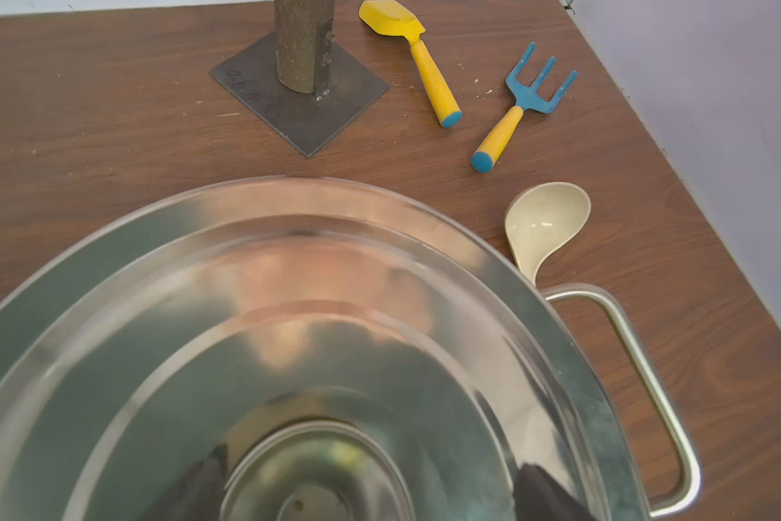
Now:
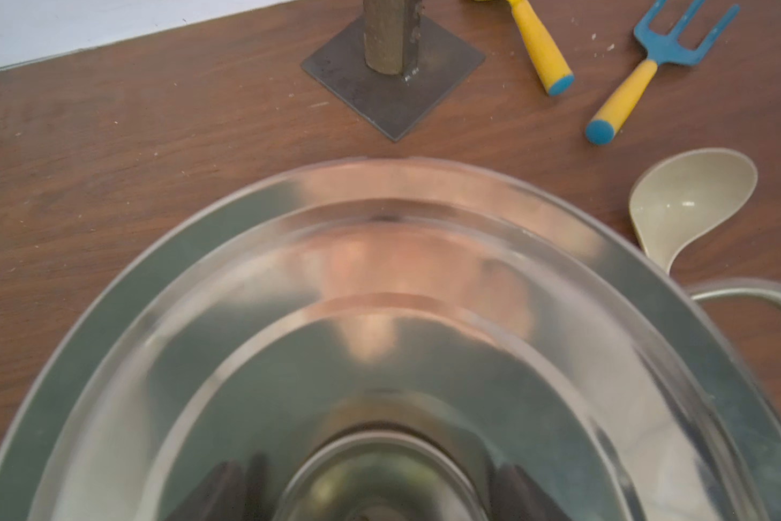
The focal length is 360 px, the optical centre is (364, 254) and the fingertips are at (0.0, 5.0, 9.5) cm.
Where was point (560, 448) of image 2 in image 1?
[456, 421]
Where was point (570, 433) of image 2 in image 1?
[463, 408]
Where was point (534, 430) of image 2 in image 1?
[437, 409]
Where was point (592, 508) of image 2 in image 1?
[480, 465]
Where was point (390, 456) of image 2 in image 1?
[320, 442]
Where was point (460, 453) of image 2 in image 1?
[379, 433]
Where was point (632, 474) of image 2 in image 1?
[507, 435]
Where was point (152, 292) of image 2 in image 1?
[58, 307]
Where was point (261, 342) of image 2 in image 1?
[193, 351]
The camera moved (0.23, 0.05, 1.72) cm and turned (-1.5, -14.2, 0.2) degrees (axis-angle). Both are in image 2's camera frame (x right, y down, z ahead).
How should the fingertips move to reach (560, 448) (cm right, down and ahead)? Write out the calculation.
Same point in image 1: (456, 421)
Lens distortion: small, but non-square pixels can throw off triangulation
Estimated depth ≈ 10.9 cm
Right of the camera ≈ 5.9 cm
Down from the camera ≈ 5.5 cm
Offset = (right, down, depth) - fingertips = (5.9, 5.5, 10.9) - (0.0, 5.0, 9.5) = (5.9, 0.5, 1.4) cm
Between the fingers? no
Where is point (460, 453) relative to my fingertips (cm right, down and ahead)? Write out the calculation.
Same point in image 1: (379, 433)
Lens distortion: small
Corrected for the turn = (379, 433) rotated by (1.5, 14.2, -0.2) degrees = (471, 428)
Disparity in y = 428 - 453 = -25 px
Pixels from centre = 428 - 254 = 174 px
Depth = (focal length · move down - pixels from centre · move ahead) / disparity = (360 · 0.05 - 174 · 1.72) / (-25) = (18 - 299.28) / (-25) = -281.28 / (-25) = 11.3 cm
Right of the camera ≈ 3.0 cm
Down from the camera ≈ 5.9 cm
Offset = (right, down, depth) - fingertips = (3.0, 5.9, 11.3) - (0.0, 5.0, 9.5) = (3.0, 0.9, 1.8) cm
Between the fingers? maybe
